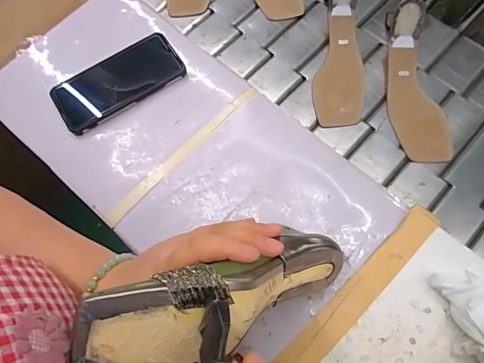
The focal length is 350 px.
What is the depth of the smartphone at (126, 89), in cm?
45.5
